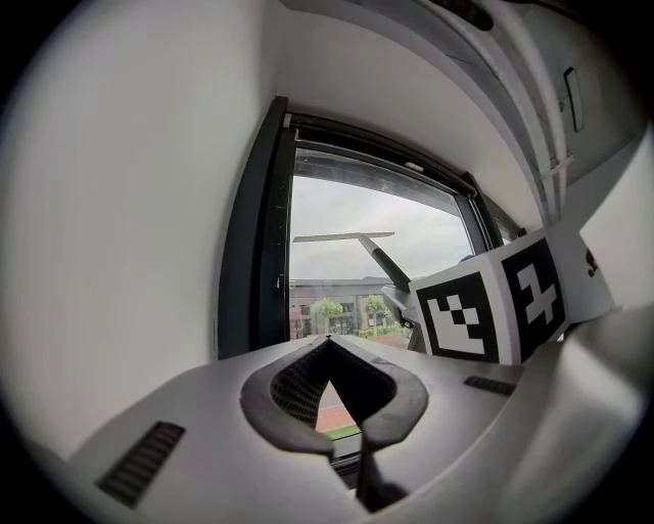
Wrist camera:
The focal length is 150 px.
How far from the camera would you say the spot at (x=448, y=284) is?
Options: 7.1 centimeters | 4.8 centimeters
7.1 centimeters
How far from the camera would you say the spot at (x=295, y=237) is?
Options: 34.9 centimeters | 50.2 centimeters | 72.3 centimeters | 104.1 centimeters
34.9 centimeters
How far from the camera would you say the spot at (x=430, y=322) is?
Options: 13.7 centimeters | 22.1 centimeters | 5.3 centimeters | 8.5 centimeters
8.5 centimeters
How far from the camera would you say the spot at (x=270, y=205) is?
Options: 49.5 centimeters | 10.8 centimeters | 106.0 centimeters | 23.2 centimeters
23.2 centimeters
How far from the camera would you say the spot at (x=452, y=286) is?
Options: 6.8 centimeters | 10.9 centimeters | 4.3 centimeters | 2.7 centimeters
6.8 centimeters
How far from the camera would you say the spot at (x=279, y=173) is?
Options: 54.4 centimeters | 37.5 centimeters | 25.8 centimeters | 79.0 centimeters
25.8 centimeters
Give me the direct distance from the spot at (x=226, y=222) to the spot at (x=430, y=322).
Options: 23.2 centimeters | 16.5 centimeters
23.2 centimeters
